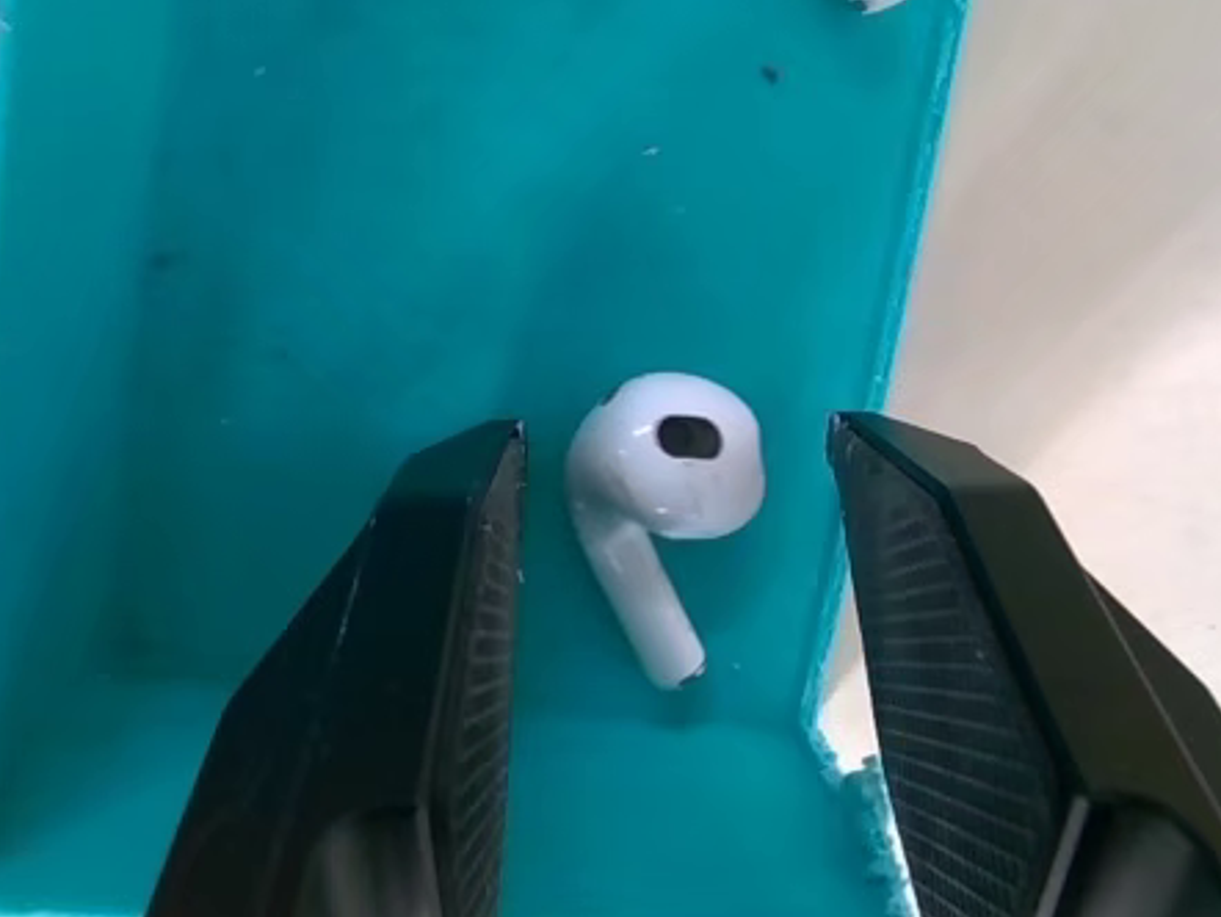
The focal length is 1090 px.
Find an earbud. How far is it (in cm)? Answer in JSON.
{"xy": [661, 481], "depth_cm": 10.7}
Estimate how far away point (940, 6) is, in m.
0.117
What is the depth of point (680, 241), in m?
0.118
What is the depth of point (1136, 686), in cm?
6.3
